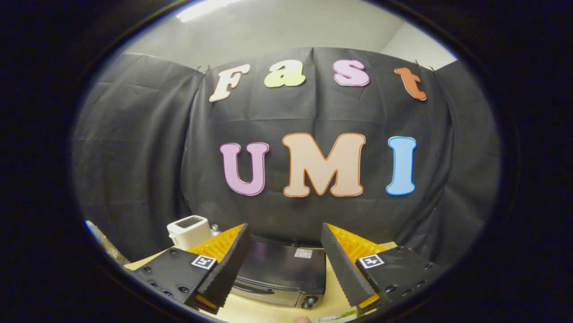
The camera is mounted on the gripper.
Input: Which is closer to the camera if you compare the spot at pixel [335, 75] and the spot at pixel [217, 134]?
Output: the spot at pixel [335, 75]
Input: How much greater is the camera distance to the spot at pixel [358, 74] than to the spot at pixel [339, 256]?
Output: 47.0 cm
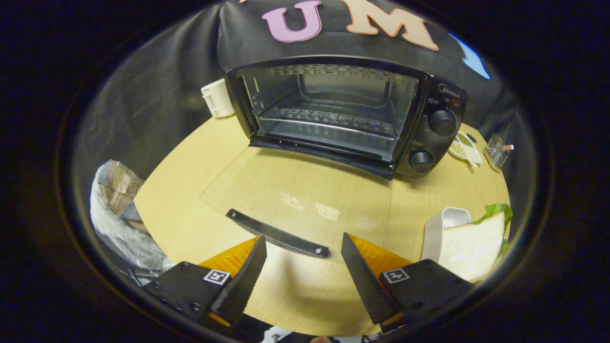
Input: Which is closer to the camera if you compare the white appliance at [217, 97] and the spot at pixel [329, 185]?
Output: the spot at pixel [329, 185]
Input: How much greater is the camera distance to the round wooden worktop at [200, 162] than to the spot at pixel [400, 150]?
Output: 13.7 cm
